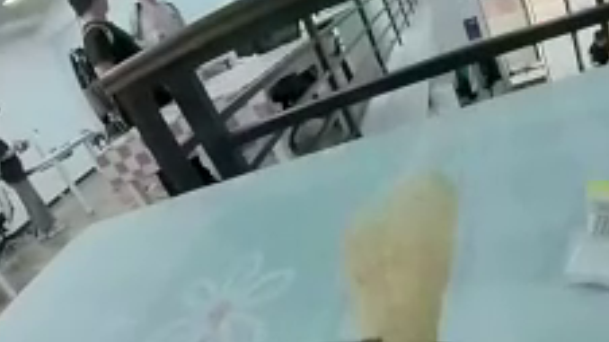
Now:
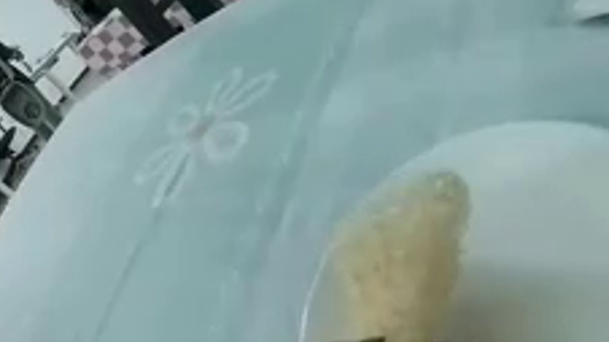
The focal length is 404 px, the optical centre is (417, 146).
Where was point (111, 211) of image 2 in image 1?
out of view
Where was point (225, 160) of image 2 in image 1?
out of view
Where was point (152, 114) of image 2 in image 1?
[168, 276]
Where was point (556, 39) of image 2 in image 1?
[546, 297]
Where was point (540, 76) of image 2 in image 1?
[530, 337]
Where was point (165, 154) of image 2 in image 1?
[180, 329]
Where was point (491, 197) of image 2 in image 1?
out of view
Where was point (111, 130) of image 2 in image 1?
[125, 277]
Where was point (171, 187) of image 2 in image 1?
out of view
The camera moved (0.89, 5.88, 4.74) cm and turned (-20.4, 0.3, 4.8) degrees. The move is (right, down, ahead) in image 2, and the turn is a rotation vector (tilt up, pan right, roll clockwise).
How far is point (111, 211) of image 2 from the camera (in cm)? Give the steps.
Same point in image 1: out of view, so can't triangulate
Depth by eye ≈ 31.4 cm
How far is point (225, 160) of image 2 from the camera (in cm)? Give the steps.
Same point in image 1: out of view, so can't triangulate
Depth by eye ≈ 28.0 cm
